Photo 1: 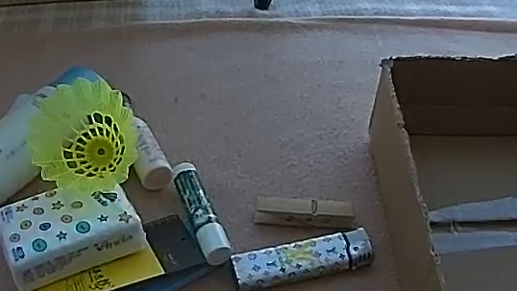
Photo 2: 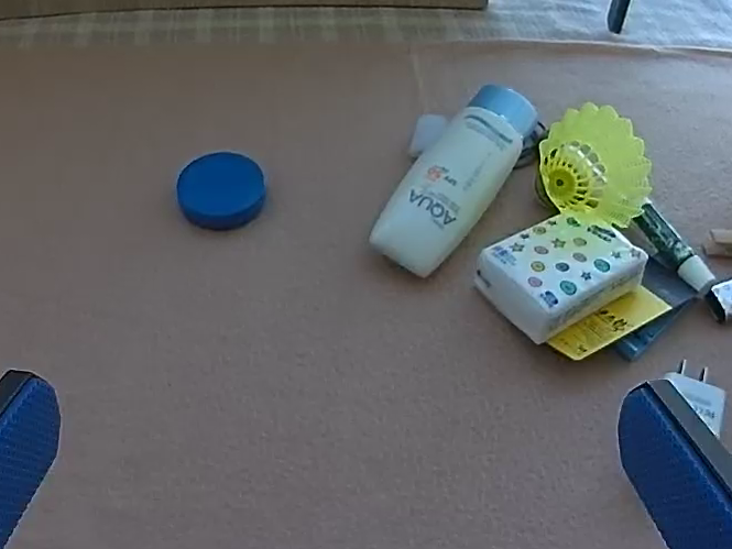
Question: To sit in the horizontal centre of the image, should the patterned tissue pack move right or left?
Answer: left

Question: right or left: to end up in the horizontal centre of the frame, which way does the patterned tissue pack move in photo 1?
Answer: right

